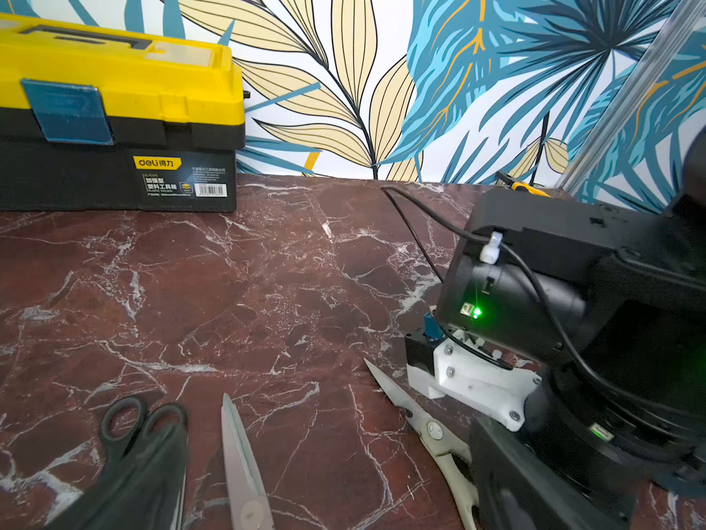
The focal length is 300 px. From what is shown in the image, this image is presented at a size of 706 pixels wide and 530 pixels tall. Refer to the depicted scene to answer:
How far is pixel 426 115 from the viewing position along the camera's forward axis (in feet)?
1.99

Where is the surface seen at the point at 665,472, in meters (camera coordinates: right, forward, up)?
(0.141, 0.149, -0.088)

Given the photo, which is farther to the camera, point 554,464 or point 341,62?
point 341,62

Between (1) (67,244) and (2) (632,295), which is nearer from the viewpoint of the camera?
(2) (632,295)

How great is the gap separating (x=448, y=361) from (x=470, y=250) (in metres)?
0.11

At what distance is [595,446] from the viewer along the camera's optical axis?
0.508 ft

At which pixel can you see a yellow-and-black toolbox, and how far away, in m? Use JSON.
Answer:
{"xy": [73, 115], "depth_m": 0.289}

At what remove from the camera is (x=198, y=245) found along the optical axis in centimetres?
37.6

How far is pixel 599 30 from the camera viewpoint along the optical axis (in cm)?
60.8

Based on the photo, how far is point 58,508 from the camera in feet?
0.59

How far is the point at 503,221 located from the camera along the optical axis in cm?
13.5

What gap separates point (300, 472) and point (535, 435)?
16.7cm

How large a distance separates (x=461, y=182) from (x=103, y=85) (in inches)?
27.05

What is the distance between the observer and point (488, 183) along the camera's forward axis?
766mm

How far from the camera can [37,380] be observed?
228 millimetres

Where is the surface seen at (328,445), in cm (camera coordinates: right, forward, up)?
(-2.2, 25.1, -14.3)

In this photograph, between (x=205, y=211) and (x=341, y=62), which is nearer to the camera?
(x=205, y=211)

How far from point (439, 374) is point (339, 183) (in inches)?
16.76
